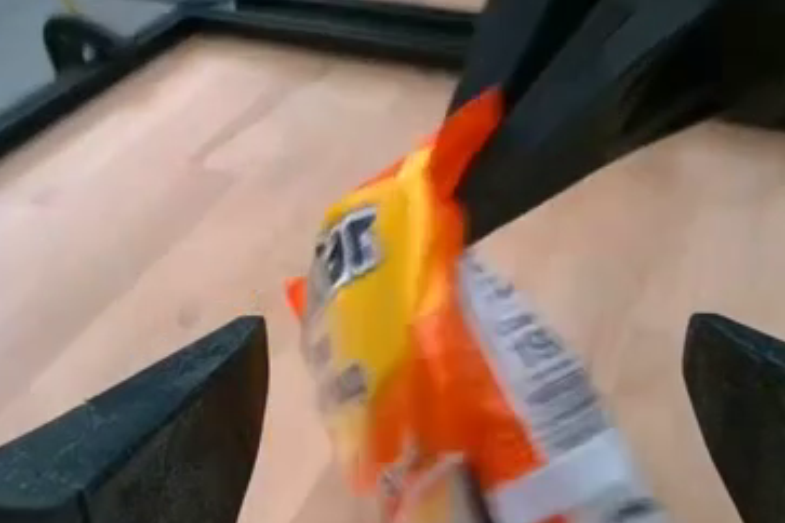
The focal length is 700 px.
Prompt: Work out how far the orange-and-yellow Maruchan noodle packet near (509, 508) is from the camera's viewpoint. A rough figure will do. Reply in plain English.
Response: Estimated at 0.10 metres.

